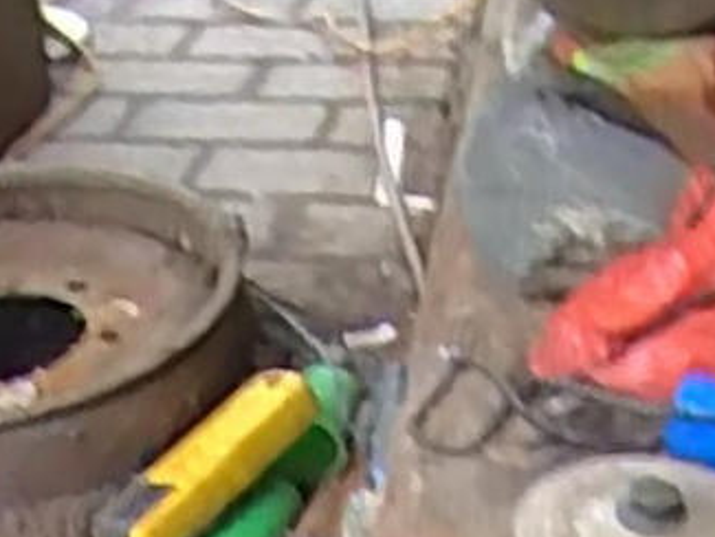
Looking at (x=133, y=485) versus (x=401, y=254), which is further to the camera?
(x=401, y=254)

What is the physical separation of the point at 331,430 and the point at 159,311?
8.20 inches

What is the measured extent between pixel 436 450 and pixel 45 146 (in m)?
1.210

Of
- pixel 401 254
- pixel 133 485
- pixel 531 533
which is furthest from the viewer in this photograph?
pixel 401 254

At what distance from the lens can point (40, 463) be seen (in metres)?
1.121

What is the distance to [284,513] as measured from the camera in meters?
1.182

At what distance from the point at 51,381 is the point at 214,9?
142.0cm

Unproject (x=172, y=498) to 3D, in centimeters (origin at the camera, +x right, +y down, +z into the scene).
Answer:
(-13.3, 16.5, 111.7)

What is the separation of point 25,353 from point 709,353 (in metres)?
0.654

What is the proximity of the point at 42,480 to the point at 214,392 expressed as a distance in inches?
5.86

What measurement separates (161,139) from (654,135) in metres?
1.010

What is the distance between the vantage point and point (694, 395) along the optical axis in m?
0.888

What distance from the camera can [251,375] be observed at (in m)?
1.190

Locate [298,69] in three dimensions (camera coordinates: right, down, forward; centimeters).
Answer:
(-8.4, -28.0, 221.0)

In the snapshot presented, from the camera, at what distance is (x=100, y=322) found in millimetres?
1318

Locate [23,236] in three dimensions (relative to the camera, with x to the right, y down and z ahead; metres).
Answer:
(-0.320, -0.030, 1.499)

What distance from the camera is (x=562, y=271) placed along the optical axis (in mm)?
1084

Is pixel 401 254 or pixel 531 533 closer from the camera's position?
pixel 531 533

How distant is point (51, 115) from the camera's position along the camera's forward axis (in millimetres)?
2076

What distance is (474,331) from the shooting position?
48.37 inches

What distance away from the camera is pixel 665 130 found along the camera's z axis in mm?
1120

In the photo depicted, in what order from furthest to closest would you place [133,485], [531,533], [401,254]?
1. [401,254]
2. [133,485]
3. [531,533]
